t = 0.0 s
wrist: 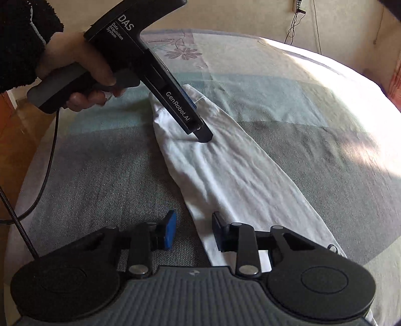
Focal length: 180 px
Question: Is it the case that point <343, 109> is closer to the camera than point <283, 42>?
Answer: yes

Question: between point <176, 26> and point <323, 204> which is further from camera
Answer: point <176, 26>

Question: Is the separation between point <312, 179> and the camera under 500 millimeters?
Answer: yes

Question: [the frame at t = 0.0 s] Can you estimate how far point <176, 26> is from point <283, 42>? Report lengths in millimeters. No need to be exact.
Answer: 851

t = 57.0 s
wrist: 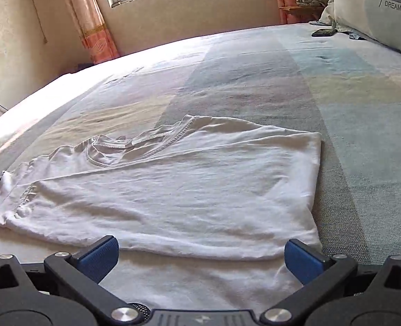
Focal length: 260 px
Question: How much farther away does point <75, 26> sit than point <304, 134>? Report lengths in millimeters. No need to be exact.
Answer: 1966

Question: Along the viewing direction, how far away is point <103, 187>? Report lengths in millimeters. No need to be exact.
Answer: 289

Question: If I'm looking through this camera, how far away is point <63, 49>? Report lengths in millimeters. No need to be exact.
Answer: 2362

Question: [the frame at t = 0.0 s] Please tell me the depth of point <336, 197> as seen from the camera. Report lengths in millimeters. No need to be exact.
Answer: 191

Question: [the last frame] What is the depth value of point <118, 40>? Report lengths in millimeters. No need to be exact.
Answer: 2368

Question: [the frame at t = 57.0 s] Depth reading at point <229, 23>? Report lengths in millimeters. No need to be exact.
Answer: 2130

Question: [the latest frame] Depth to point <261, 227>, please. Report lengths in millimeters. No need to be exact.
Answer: 186

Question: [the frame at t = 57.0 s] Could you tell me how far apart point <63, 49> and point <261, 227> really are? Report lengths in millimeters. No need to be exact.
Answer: 2960

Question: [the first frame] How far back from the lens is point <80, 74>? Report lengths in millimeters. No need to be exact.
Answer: 139

